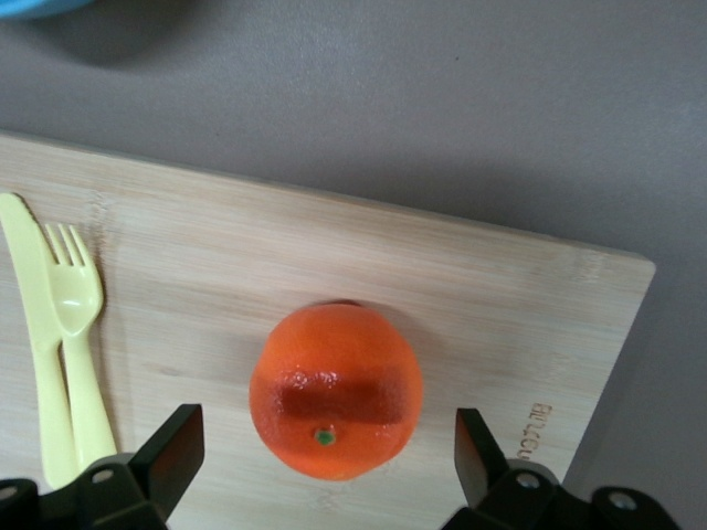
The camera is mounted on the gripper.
Using depth, how far is the spot at pixel x=546, y=374 from the spot at pixel x=48, y=56? Give it in centimeters.

28.1

Would you say the spot at pixel x=654, y=172 or the spot at pixel x=116, y=495 is farther from the camera?

spot at pixel x=654, y=172

From the camera, how far is the spot at pixel x=507, y=96? Give it in centimeters.

19.0

